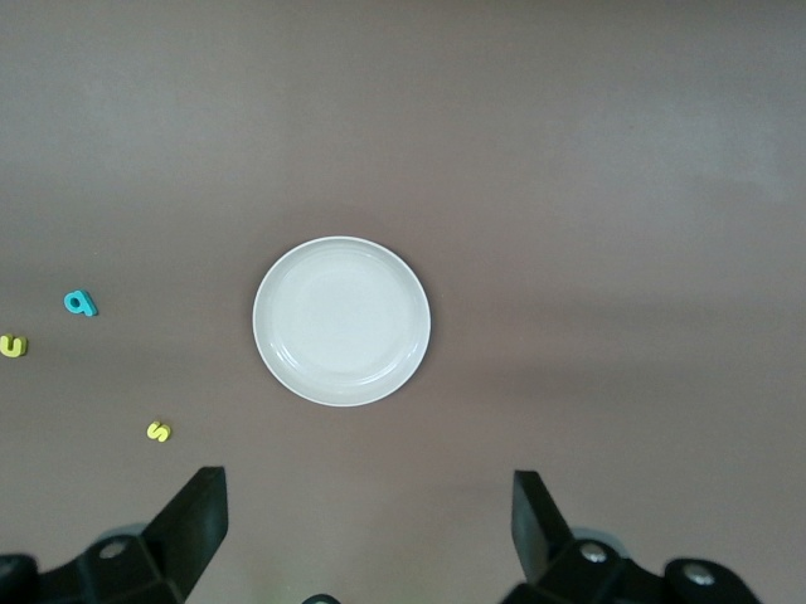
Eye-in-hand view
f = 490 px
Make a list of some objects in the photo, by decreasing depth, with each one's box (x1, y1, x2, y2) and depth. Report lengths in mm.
white plate: [253, 237, 431, 406], 569 mm
yellow letter u: [0, 333, 28, 359], 558 mm

